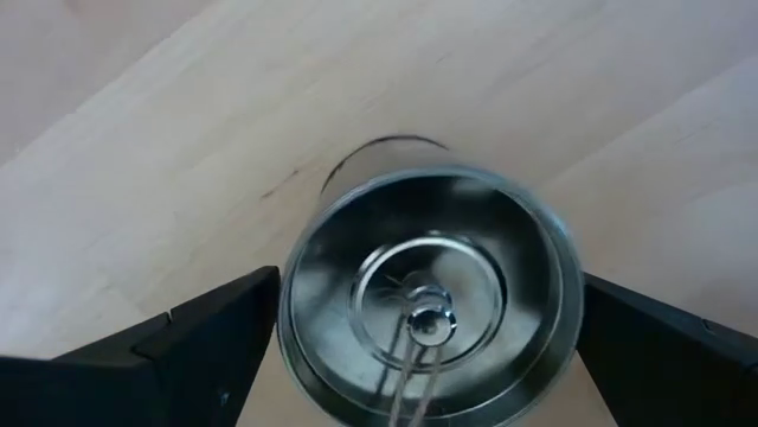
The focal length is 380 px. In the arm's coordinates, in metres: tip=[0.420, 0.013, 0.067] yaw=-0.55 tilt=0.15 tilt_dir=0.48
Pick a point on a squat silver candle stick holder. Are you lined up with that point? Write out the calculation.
Squat silver candle stick holder: pixel (355, 248)
Going straight down, the gripper lands at: (418, 284)
Gap right in the image ≈ -0.017 m
Gap up in the image ≈ 0.016 m
Image right, in the arm's axes = (cos(yaw), sin(yaw)) = (cos(-0.55), sin(-0.55)) = (0.853, -0.523)
Image up, in the arm's axes = (-sin(yaw), cos(yaw)) = (0.523, 0.853)
Move = gap right × image right + gap up × image up = -0.017 × (0.853, -0.523) + 0.016 × (0.523, 0.853) = (-0.006, 0.023) m
Goal = tip + move = (0.420, 0.013) + (-0.006, 0.023) = (0.414, 0.036) m
Distance to move = √((-0.006)² + 0.023²) = 0.024 m
Lined up (within 0.02 m)? 0.024 ≥ 0.02, so no
